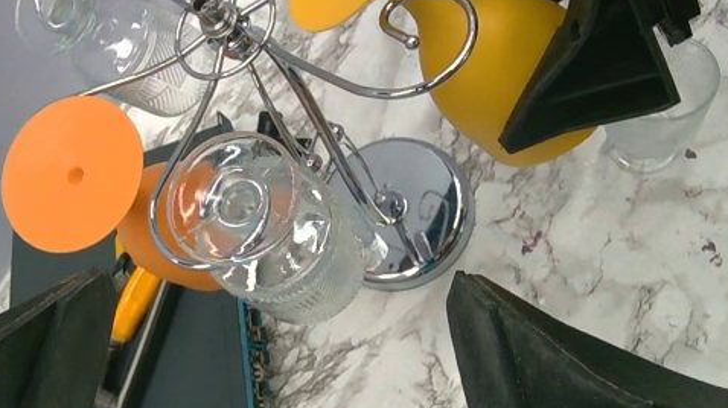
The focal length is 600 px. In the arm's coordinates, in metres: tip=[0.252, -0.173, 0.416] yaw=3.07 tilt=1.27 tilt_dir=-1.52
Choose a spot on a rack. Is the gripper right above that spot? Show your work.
Rack: pixel (408, 188)
Where the gripper would land: (480, 398)
Gap right in the image: about -0.043 m
Gap up in the image: about 0.188 m
Image right, in the arm's axes = (cos(yaw), sin(yaw)) = (cos(3.07), sin(3.07)) = (-0.997, 0.072)
Image up, in the arm's axes = (-sin(yaw), cos(yaw)) = (-0.072, -0.997)
Move = gap right * image right + gap up * image up = -0.043 * (-0.997, 0.072) + 0.188 * (-0.072, -0.997) = (0.029, -0.191) m
Goal = tip + move = (0.252, -0.173) + (0.029, -0.191) = (0.281, -0.364) m
Length of the move = sqrt(0.029^2 + (-0.191)^2) = 0.193 m
Lined up (within 0.02 m)? 0.193 >= 0.02, so no
